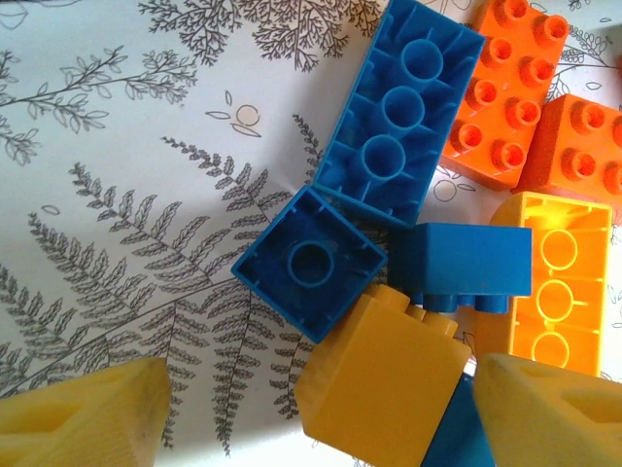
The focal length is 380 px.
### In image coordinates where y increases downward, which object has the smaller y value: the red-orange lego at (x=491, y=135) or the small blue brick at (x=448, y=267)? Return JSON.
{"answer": "the red-orange lego"}

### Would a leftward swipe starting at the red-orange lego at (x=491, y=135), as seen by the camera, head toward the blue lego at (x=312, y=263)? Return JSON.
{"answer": "yes"}

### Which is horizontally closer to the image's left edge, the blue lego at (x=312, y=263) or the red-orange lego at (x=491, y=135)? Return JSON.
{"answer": "the blue lego"}

